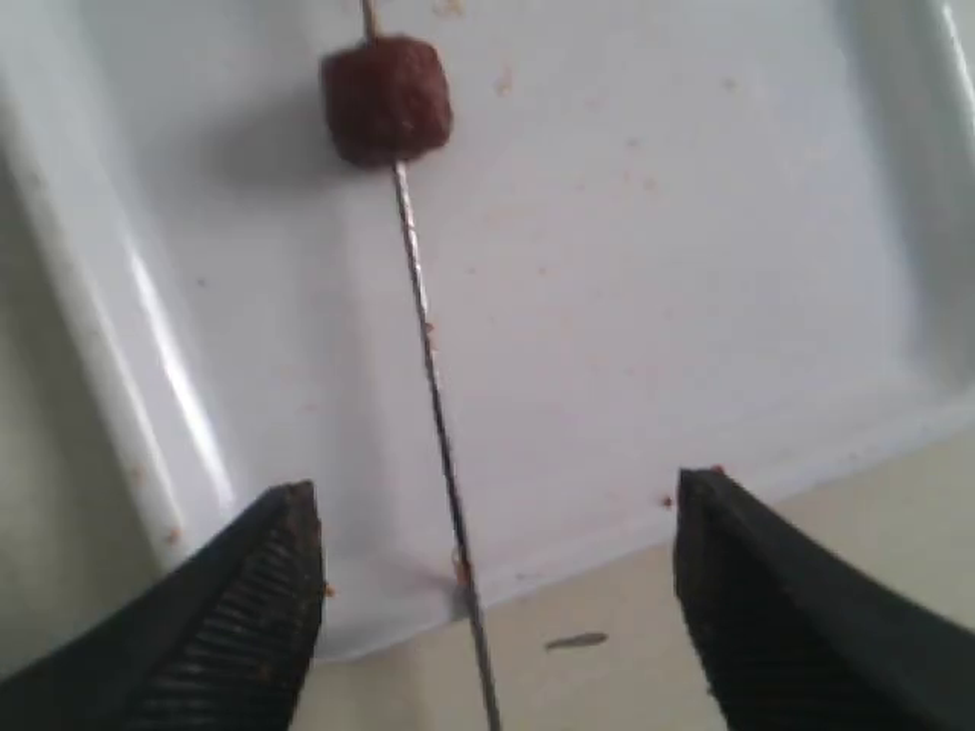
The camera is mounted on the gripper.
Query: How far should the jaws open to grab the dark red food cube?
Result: 2.3 cm
